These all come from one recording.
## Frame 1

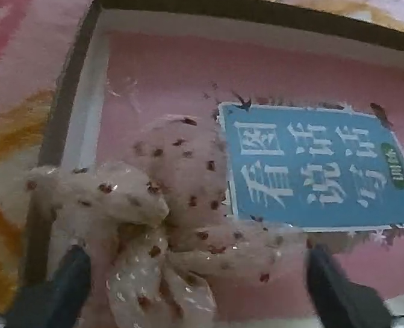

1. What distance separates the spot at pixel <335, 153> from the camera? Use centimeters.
20.8
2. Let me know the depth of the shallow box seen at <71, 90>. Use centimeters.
16.9
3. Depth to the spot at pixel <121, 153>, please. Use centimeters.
18.6
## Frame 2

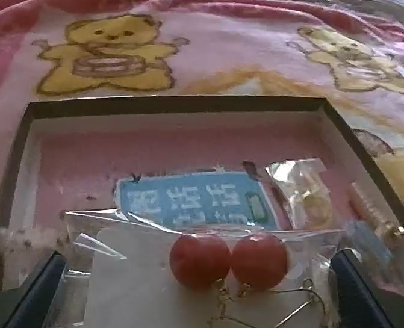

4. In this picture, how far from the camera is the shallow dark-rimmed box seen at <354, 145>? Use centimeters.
33.8
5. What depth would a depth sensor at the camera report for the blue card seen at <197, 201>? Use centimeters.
29.5
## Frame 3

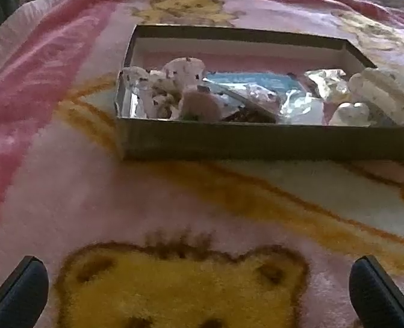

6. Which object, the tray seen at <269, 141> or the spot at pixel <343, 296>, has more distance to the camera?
tray seen at <269, 141>
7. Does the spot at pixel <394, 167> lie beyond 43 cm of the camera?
No.
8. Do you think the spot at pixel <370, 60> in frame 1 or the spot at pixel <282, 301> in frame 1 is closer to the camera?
spot at pixel <282, 301> in frame 1
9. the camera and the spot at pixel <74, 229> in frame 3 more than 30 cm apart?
No.
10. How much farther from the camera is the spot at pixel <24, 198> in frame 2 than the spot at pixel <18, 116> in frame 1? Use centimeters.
7.5
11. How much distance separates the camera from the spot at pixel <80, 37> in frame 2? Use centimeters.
47.5
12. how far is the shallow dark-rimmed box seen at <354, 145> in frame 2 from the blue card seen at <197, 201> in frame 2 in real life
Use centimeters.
16.4
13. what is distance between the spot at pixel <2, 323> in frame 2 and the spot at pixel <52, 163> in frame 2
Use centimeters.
25.1
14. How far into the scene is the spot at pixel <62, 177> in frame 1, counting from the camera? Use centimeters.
12.2
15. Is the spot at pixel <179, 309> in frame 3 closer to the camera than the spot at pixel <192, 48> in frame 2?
Yes.
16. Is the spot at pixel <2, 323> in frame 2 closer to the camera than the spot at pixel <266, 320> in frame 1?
Yes.
